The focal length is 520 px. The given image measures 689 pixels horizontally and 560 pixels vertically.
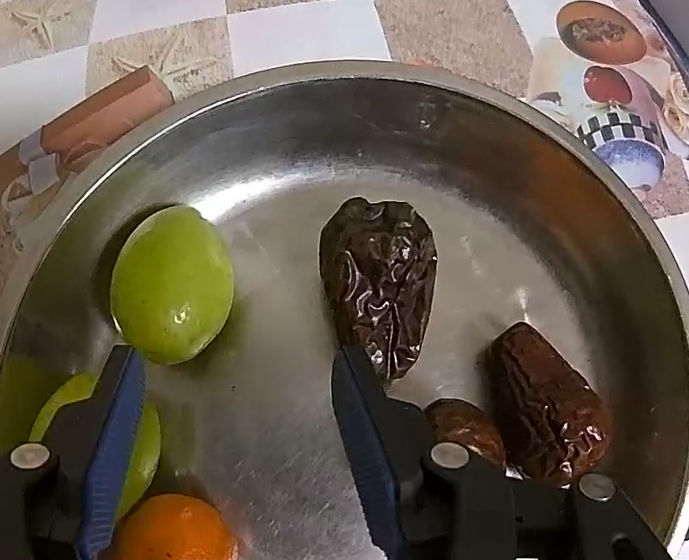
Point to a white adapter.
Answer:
(680, 12)

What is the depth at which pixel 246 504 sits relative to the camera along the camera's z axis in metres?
0.15

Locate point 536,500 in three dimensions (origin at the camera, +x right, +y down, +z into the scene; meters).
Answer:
(0.035, 0.038, 0.080)

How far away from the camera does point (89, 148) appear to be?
187 mm

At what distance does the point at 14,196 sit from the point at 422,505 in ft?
0.64

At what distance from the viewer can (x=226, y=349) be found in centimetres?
16.9

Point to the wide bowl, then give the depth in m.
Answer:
[579, 210], 0.169 m

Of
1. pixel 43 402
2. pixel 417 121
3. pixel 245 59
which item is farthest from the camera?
pixel 245 59

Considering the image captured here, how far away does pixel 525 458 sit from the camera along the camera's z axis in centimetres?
14.4

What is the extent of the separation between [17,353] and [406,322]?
12.2cm

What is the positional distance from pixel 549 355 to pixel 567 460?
3.5 centimetres

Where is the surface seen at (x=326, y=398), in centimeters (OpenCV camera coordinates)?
(-0.5, 3.9, 16.7)

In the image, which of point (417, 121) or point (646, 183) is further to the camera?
point (646, 183)

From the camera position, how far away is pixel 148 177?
0.530ft

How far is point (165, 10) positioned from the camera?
0.21 metres

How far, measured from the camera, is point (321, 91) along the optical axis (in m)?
0.17

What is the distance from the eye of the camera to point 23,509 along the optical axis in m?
0.06

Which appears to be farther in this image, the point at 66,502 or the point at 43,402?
the point at 43,402

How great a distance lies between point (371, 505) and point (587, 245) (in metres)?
0.13
